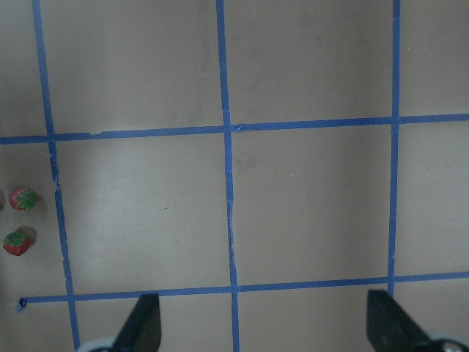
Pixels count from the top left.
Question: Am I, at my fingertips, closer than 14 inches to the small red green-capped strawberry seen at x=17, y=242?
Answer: No

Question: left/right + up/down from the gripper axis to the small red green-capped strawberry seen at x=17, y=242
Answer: Left by 12.6 inches and down by 2.6 inches

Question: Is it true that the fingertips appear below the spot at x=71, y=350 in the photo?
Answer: No

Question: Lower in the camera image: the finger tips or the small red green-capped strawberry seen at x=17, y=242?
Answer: The finger tips

